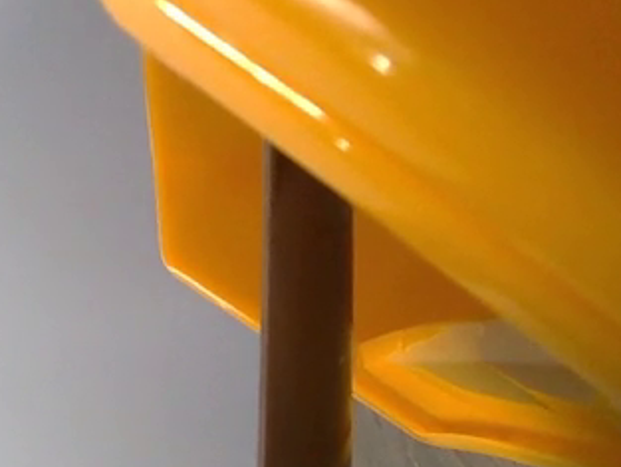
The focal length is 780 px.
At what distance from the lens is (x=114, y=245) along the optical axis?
570mm

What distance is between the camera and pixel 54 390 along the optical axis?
0.60m

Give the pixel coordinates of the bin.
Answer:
(592,76)

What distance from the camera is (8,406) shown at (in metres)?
0.59

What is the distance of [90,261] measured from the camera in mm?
571

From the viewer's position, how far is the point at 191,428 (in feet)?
2.08

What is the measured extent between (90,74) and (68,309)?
0.569 ft

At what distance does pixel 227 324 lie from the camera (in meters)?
0.61

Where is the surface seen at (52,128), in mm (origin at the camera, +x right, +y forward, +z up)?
(-178, 537, 72)

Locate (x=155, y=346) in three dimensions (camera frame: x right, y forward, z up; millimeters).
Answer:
(-122, 602, -89)

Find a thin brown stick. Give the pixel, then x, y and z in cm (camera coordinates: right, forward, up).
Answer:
[304,396], at (-0.1, 7.8, -1.7)

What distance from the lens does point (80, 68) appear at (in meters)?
0.53

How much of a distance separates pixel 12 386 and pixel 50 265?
10.7 centimetres

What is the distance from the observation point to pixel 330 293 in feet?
0.27
